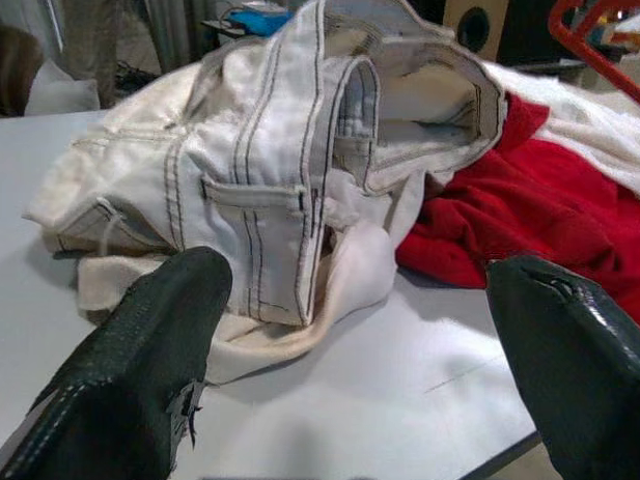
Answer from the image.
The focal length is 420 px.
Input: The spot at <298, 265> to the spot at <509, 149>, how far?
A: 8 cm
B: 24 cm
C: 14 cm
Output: B
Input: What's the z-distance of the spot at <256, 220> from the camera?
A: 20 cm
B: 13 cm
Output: A
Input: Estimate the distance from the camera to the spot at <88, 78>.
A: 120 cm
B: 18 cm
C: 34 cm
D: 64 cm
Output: A
